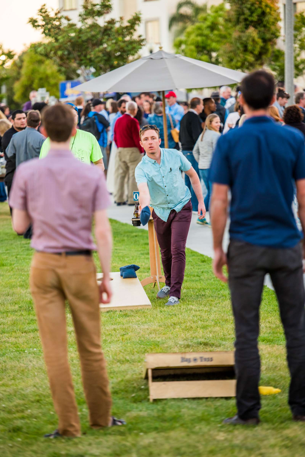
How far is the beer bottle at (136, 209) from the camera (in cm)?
1376.6
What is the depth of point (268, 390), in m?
8.09
